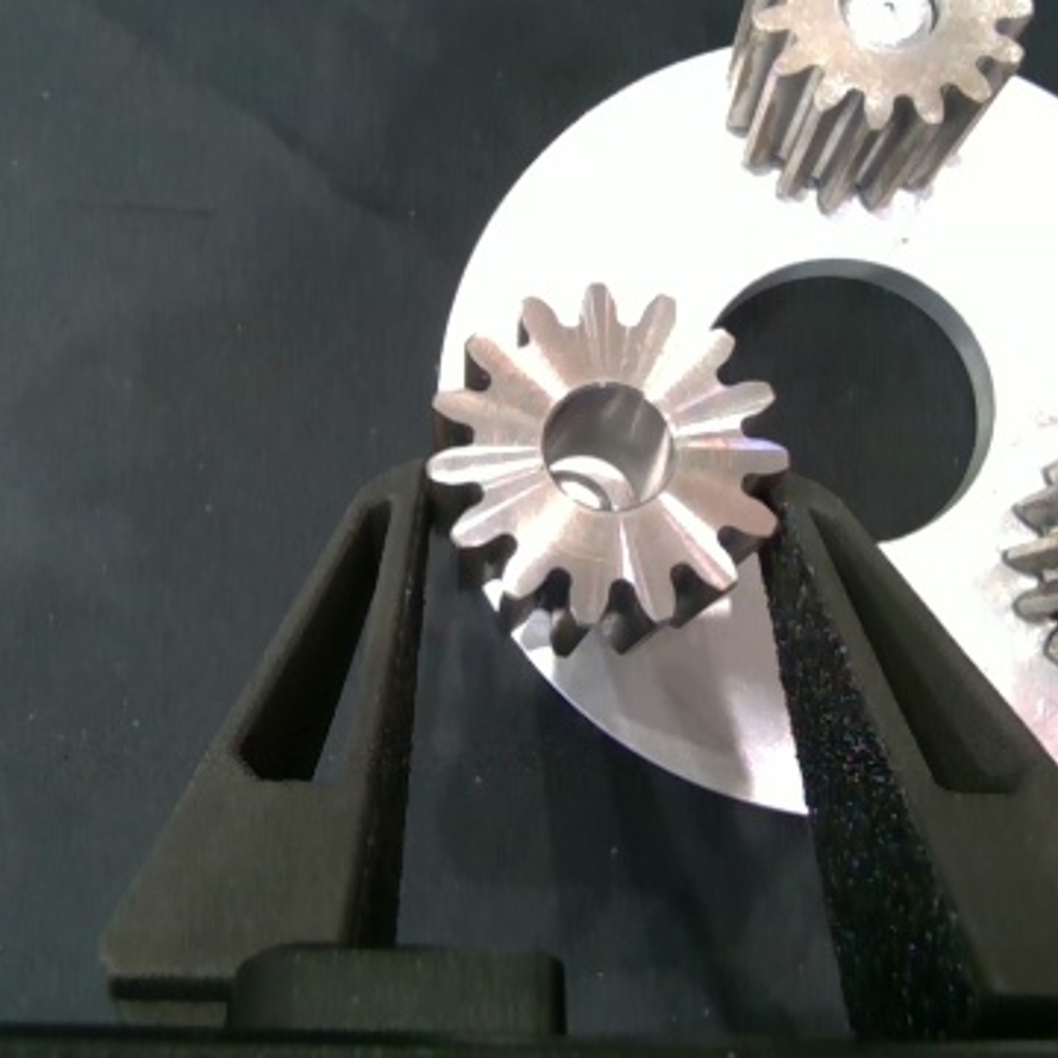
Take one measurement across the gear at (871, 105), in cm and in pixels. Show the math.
Actual size ≈ 3.9 cm
Edge pixels: (733, 105), (985, 105)
Apparent size = 985 - 733 = 252 px
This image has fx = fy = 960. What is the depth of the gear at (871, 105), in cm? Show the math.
Depth = focal length * actual size / apparent size = 960 * 3.9 / 252 = 14.9 cm
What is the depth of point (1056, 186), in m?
0.164
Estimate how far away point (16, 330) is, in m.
0.177
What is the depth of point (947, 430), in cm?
16.5
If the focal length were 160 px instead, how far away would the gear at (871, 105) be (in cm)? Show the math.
Depth = focal length * actual size / apparent size = 160 * 3.9 / 252 = 2.5 cm
